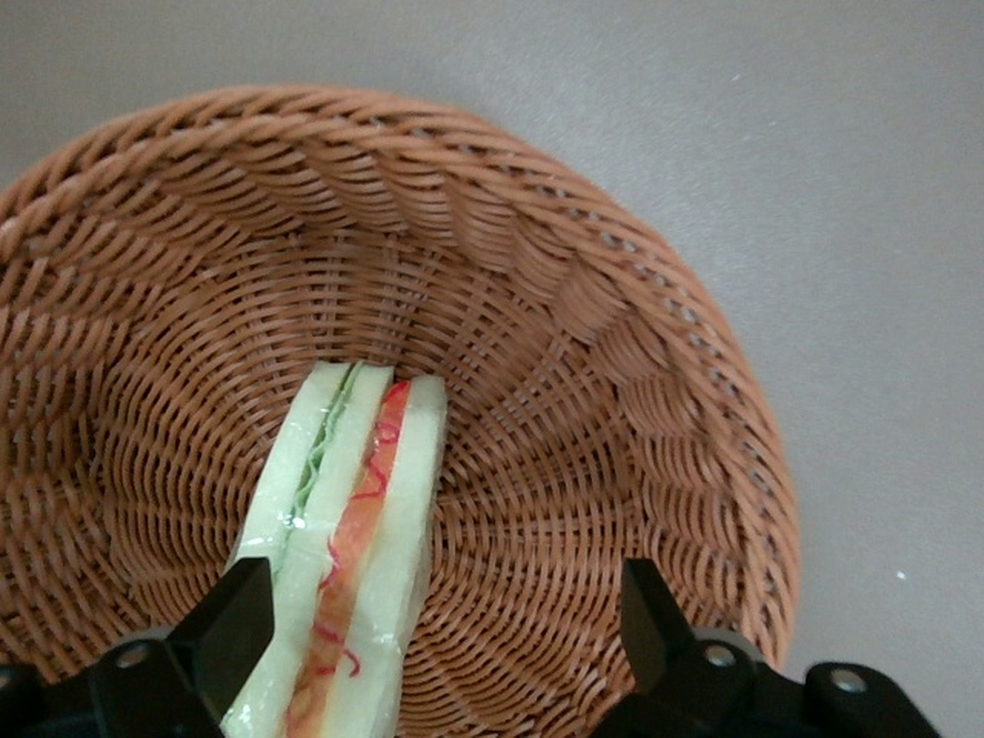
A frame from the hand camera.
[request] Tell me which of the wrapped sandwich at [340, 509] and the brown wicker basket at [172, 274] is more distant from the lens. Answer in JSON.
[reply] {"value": "brown wicker basket"}
